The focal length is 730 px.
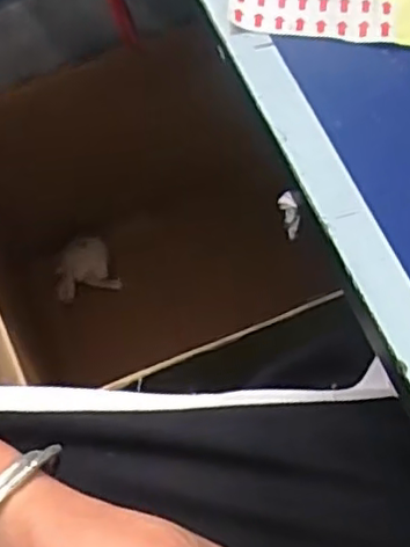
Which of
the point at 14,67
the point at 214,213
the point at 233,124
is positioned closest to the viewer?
the point at 14,67

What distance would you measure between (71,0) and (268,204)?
29.2cm

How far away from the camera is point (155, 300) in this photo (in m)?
0.881

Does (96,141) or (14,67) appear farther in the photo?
(96,141)

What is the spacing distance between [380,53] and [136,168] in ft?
1.440

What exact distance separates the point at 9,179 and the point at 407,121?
0.491 m

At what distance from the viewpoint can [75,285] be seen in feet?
2.800

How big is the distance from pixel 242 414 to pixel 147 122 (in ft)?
1.287

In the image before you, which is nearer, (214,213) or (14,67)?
(14,67)

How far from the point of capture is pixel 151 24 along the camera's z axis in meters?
0.669

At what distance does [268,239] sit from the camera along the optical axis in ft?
2.640

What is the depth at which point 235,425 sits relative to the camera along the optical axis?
1.145 feet

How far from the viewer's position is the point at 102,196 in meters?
0.762

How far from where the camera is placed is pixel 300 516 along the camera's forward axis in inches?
12.76

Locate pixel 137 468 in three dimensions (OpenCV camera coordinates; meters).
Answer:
(-0.032, 0.093, 0.347)

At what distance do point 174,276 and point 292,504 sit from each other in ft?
1.777

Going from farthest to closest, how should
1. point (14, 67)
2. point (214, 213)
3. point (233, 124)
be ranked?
point (214, 213) > point (233, 124) > point (14, 67)

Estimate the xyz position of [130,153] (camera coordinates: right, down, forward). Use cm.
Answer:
(-7.3, -11.6, 71.5)

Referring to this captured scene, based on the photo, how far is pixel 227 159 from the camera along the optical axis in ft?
2.370

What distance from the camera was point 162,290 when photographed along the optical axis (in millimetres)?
868

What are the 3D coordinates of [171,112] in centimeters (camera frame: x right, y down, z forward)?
(-3.0, -14.6, 67.3)

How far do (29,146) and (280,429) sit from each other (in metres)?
0.436
